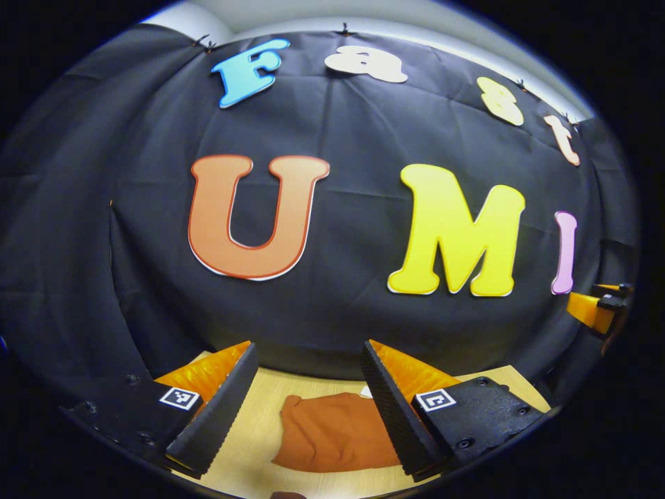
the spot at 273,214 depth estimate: 0.356 meters
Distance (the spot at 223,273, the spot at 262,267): 0.077 meters
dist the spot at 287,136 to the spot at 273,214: 0.172 meters
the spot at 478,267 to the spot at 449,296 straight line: 0.084 meters
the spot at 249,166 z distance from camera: 0.356 meters
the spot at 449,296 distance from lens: 0.350 meters
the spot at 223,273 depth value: 0.355 meters
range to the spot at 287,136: 0.353 meters
